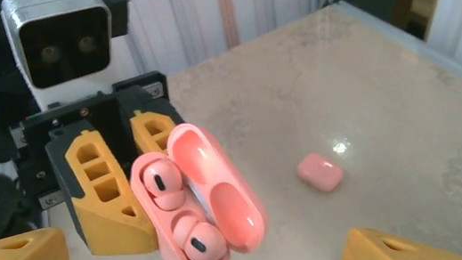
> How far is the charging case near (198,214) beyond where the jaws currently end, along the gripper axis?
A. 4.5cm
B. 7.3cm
A
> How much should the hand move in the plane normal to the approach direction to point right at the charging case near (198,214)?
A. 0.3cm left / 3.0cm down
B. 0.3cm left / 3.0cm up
A
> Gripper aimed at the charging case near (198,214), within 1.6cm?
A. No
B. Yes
A
